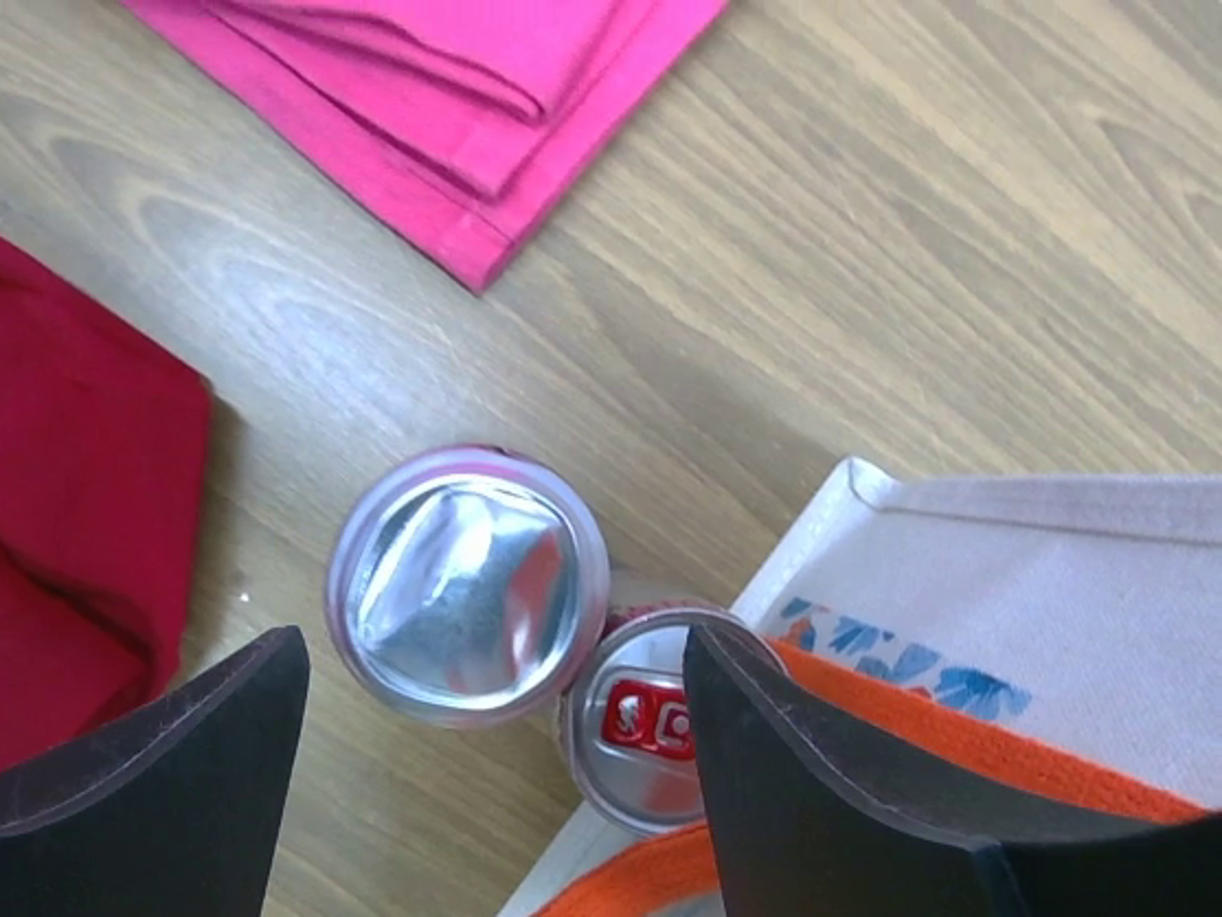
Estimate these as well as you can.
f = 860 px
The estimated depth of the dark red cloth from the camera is 278 millimeters.
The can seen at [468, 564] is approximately 54 millimeters in width.
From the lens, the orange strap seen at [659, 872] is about 182 millimeters away.
